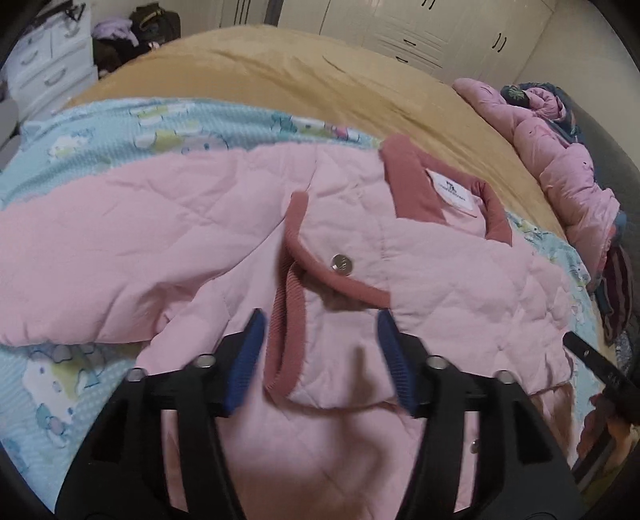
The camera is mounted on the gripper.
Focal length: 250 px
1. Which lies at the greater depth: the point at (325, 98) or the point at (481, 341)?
The point at (325, 98).
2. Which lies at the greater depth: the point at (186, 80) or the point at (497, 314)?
The point at (186, 80).
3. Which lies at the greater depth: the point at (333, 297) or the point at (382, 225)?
The point at (382, 225).
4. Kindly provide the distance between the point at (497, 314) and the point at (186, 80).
60.9 cm.
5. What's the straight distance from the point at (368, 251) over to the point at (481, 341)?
11.4 cm.
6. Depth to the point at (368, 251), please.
16.8 cm.
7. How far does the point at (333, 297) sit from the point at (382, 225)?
7.5 cm.
